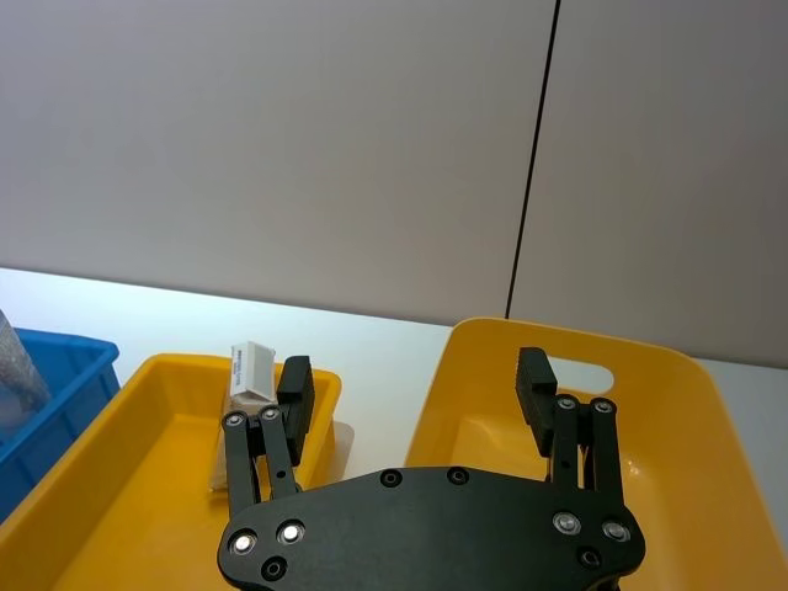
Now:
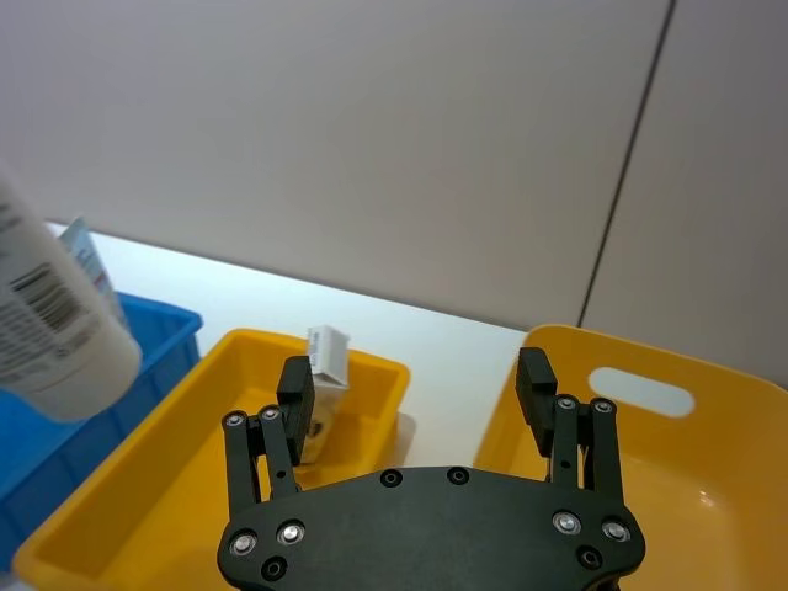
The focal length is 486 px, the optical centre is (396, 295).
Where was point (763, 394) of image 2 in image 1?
[668, 362]
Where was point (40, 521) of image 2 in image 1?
out of view
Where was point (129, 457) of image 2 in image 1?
[40, 508]
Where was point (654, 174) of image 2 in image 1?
[556, 166]
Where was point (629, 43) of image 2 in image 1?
[521, 44]
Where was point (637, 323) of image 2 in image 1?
[555, 308]
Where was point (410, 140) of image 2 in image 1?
[322, 147]
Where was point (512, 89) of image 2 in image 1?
[417, 91]
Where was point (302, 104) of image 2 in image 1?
[205, 115]
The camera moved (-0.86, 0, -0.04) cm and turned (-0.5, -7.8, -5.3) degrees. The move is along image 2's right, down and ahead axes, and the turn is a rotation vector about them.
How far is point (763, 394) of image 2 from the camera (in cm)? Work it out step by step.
Same point in image 1: (668, 362)
Lens distortion: small
Corrected for the turn = (668, 362) rotated by (0.5, 7.8, 5.3) degrees = (754, 394)
Shift in x = 754 - 763 = -9 px, too small to triangulate
Estimated depth ≈ 36.7 cm
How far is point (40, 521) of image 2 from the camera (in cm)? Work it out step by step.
Same point in image 1: out of view, so can't triangulate
Estimated depth ≈ 34.8 cm
